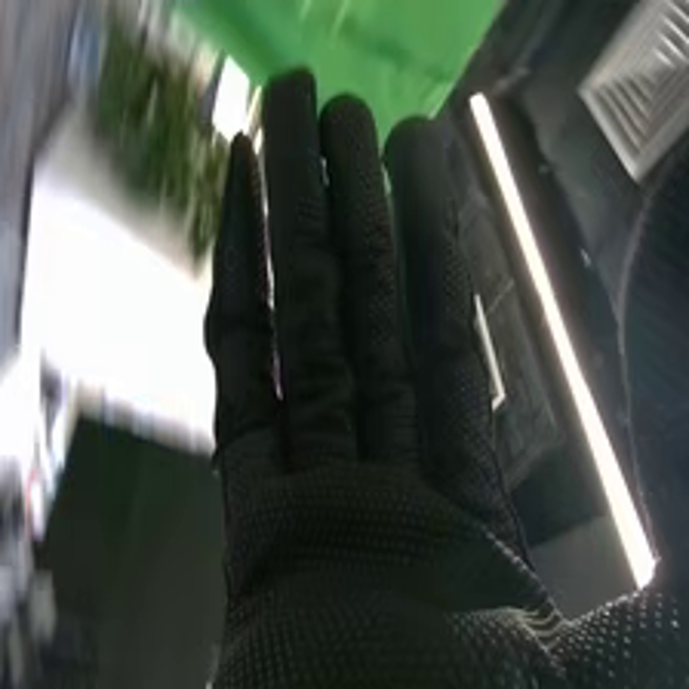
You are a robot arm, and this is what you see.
Q: The surface at (192,327) is how far from the camera?
A: 2.35 m
Q: Tell me the distance from the camera to the surface at (121,223).
A: 2.01 m
Q: the surface at (164,139) further than 5 m from cam
True or false?
A: false
Q: At what distance from the camera does the surface at (382,118) appear?
A: 1.43 m
Q: Depth of the surface at (290,35) from the viewer?
A: 1.38 m
